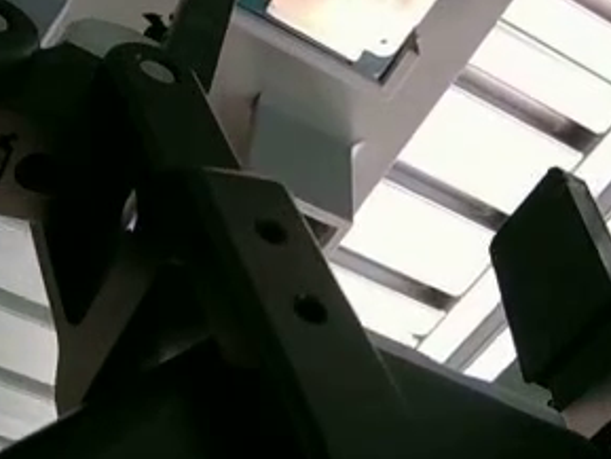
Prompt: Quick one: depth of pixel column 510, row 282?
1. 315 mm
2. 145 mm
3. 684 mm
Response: 2

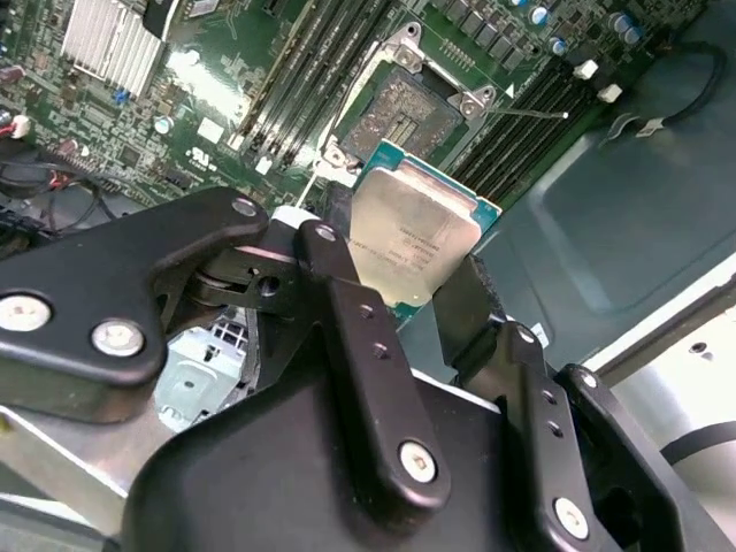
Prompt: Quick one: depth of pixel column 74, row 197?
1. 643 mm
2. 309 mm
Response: 2

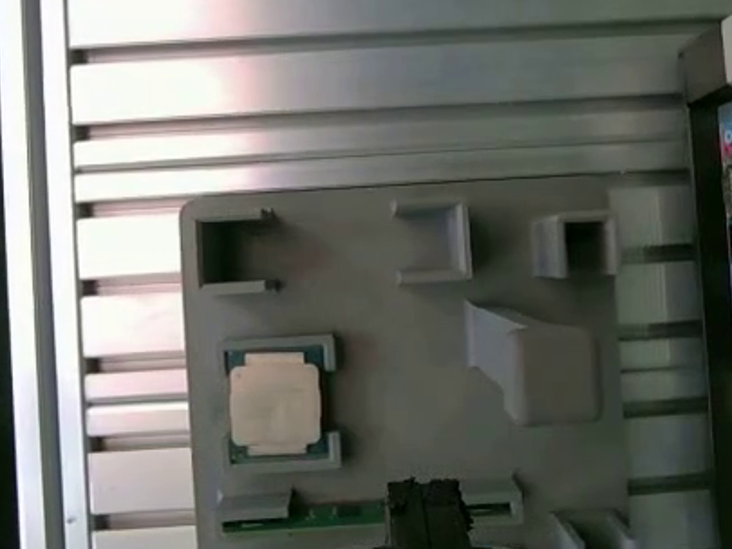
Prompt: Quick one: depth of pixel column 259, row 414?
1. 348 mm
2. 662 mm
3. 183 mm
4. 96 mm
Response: 1

